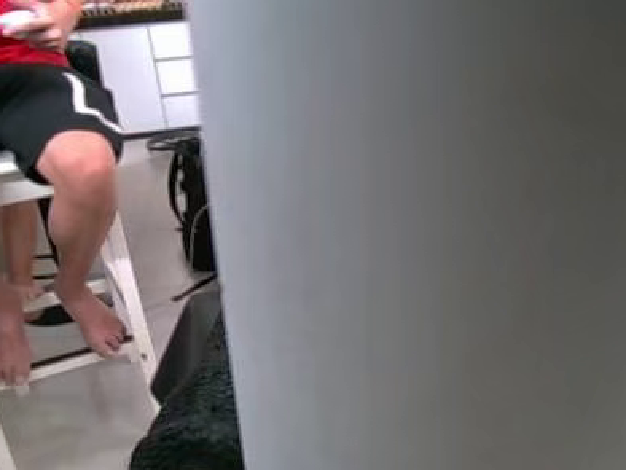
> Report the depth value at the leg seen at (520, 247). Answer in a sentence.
It's 44 millimetres away.
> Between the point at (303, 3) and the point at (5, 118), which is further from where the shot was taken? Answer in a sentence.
The farther one is the point at (5, 118).
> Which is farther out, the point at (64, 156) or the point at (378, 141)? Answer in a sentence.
I'd go with the point at (64, 156).
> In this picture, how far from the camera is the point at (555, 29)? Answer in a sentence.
The depth is 38 millimetres.
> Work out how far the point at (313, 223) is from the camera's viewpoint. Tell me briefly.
49 millimetres, roughly.
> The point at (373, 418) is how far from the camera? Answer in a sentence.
The point at (373, 418) sits about 55 millimetres away.
